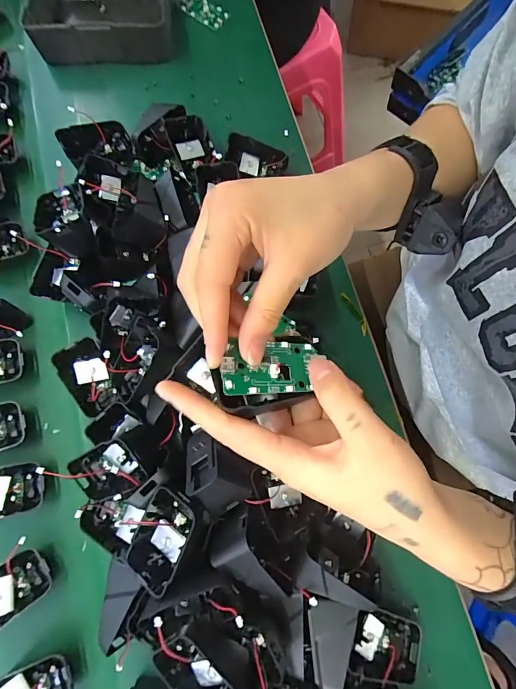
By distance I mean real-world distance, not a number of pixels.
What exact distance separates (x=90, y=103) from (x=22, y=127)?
0.283ft

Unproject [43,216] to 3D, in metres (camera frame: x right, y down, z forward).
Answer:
(-0.195, -0.118, 0.358)

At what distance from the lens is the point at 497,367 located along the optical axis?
0.806ft

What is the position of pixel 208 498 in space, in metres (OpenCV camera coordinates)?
(-0.035, 0.116, 0.290)

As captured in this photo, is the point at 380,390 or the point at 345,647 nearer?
the point at 345,647

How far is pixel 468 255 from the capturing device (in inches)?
9.57

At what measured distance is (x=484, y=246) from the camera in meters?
0.229

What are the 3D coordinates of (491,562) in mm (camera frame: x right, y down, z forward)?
(133, 122, 204)

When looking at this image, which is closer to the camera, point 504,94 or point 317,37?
point 504,94

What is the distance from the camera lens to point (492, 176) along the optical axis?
0.227 m

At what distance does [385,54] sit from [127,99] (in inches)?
49.74

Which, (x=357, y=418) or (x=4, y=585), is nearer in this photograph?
(x=357, y=418)

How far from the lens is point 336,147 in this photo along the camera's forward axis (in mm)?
1043

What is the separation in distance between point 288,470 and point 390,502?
0.174 feet

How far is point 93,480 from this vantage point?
0.335m

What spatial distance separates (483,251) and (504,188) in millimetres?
38

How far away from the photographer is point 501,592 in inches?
8.29

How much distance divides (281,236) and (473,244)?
14.0 cm

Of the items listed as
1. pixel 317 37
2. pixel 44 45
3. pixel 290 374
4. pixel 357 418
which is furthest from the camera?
pixel 317 37

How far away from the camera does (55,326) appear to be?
0.414m

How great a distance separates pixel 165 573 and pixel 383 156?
33.8 centimetres

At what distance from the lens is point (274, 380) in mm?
211

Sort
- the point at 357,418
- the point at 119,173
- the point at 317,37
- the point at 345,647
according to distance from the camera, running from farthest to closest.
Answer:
1. the point at 317,37
2. the point at 119,173
3. the point at 345,647
4. the point at 357,418
